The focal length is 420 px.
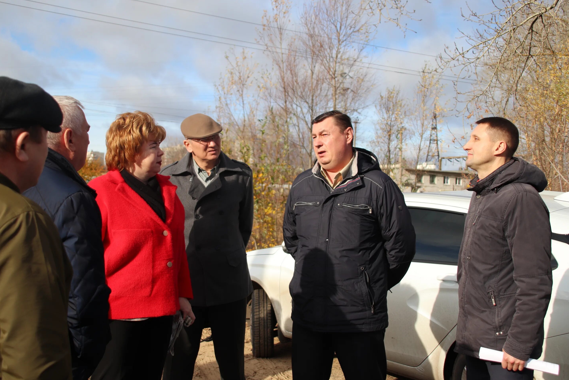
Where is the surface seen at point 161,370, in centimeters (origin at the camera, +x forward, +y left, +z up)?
(244, 71, -104)

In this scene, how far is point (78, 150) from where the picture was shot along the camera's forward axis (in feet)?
6.69

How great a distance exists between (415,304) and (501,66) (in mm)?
4431

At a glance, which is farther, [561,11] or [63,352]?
[561,11]

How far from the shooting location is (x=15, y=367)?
3.40ft

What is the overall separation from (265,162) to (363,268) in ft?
20.9

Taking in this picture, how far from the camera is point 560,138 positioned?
7.90 metres

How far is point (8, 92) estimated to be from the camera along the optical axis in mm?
1152

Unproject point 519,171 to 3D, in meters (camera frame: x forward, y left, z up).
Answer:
(2.31, -1.28, 0.10)

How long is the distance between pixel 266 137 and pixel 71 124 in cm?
872

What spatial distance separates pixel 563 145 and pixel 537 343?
23.3ft

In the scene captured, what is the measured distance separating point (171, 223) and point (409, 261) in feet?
4.70

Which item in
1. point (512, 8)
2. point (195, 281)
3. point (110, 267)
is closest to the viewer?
point (110, 267)

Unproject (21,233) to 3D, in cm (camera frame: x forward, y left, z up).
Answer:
(106, 66, -11)

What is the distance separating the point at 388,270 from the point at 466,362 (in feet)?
2.35

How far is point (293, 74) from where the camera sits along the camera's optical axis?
1401 centimetres

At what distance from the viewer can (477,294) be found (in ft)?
7.69

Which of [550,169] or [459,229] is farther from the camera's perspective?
[550,169]

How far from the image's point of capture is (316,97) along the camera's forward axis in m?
14.4

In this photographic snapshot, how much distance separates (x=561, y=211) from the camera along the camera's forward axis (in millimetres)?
3063

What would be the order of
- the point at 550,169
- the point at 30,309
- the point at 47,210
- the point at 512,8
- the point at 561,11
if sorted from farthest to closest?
the point at 550,169 > the point at 561,11 > the point at 512,8 > the point at 47,210 > the point at 30,309

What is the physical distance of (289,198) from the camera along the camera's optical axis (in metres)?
2.90

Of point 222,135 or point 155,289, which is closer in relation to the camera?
point 155,289
